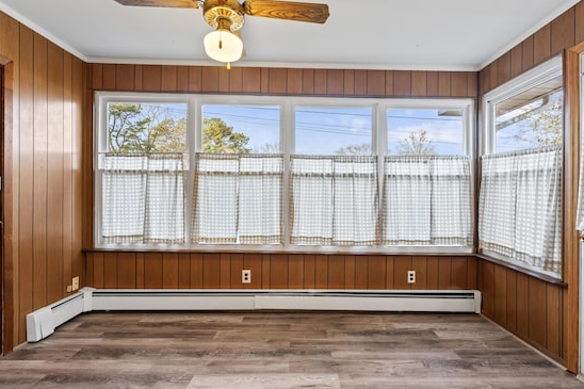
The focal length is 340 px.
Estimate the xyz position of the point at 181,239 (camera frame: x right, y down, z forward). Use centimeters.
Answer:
(-111, 45, 351)

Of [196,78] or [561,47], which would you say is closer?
[561,47]

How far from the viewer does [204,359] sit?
2494 millimetres

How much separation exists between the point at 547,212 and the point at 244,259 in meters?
2.64

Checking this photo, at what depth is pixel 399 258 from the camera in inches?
137

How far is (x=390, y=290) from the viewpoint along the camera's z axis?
3470 millimetres

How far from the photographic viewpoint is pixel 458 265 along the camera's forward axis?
3463 millimetres

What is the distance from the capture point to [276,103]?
355 centimetres

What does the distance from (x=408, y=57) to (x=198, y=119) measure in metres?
2.17

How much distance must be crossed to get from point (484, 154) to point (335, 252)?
5.88 ft

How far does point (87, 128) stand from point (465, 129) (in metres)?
3.86

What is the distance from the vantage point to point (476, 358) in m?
2.48

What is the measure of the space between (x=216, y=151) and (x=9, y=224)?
175cm

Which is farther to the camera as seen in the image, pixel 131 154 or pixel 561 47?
pixel 131 154

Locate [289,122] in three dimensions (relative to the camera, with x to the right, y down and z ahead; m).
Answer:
(-0.02, -0.74, 3.54)

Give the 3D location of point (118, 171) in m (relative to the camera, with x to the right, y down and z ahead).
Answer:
(-1.72, -0.23, 3.48)

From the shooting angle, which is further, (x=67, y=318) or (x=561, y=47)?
(x=67, y=318)

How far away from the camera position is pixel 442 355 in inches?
99.8

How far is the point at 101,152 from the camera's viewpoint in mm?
3527

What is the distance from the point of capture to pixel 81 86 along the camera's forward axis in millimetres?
3468

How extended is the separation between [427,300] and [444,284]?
0.25 m
